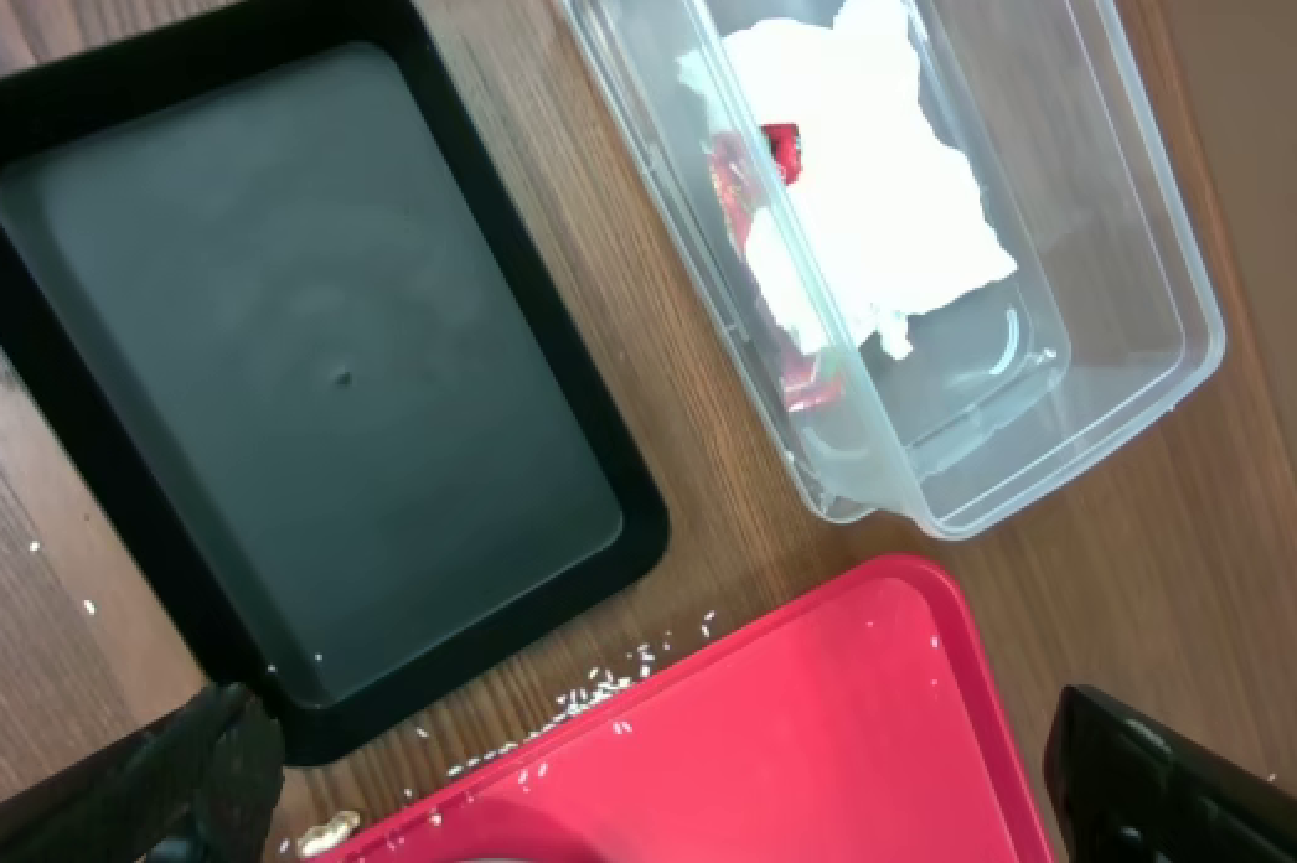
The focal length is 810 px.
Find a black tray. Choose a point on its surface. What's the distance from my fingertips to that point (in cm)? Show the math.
Where the fingertips would meet: at (655, 728), depth ≈ 9.5 cm
Black tray: at (293, 368), depth ≈ 33.9 cm
Forward = object depth − fingertip depth = 33.9 − 9.5 = 24.4 cm
Right of the fingertips ≈ -15.5 cm
Down from the fingertips ≈ -6.6 cm
Distance = √(forward² + right² + down²) = √(24.4² + (-15.5)² + (-6.6)²) = 29.7 cm
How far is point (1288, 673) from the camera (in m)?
0.536
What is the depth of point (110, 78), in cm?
30.6
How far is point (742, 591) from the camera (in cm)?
40.7
